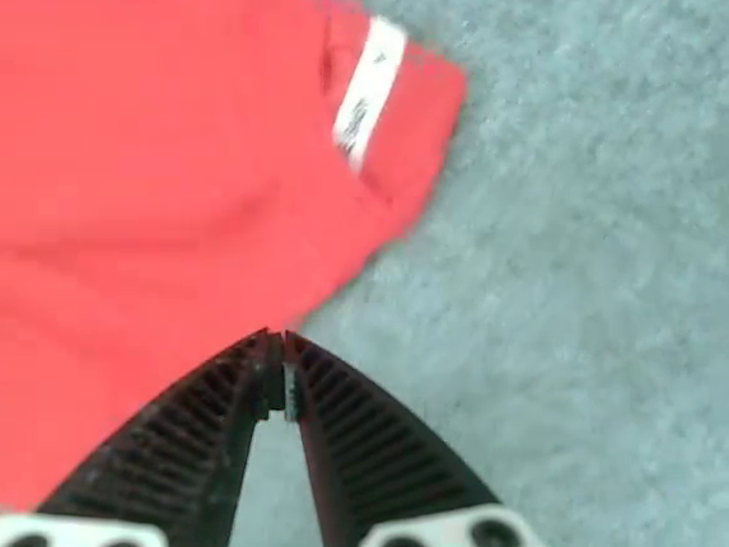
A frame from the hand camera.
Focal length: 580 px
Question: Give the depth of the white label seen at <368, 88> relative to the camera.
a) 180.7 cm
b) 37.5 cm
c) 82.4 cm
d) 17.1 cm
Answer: d

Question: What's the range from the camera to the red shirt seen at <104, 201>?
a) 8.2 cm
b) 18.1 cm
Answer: b

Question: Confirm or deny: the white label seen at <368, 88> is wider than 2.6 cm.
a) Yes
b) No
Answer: b

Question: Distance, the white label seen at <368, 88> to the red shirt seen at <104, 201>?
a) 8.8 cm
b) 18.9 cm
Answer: a

